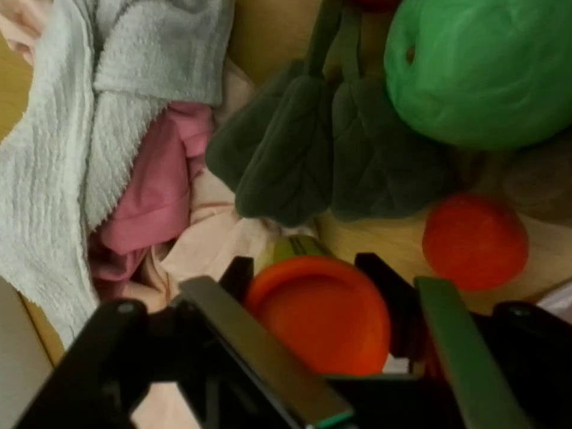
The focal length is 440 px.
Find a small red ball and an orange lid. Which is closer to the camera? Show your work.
Small red ball: pixel (476, 242), depth ≈ 19.8 cm
Orange lid: pixel (319, 316), depth ≈ 12.8 cm
Depths: 12.8 < 19.8
Closer: orange lid
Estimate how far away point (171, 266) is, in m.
0.267
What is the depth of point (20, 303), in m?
0.401
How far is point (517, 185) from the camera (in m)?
0.186
